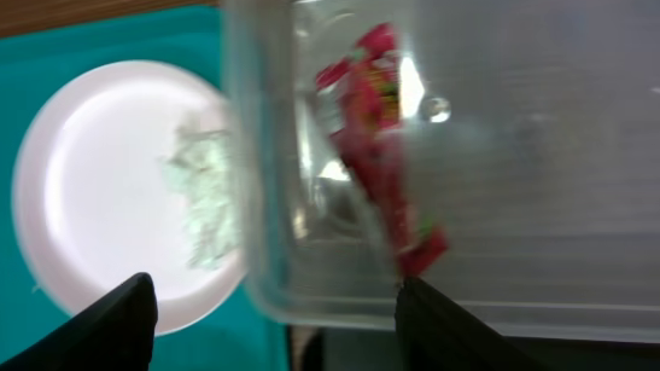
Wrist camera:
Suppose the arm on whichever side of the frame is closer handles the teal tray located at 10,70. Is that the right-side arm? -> No
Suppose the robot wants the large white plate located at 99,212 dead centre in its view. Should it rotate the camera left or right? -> Left
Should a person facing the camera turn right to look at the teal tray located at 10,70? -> Yes
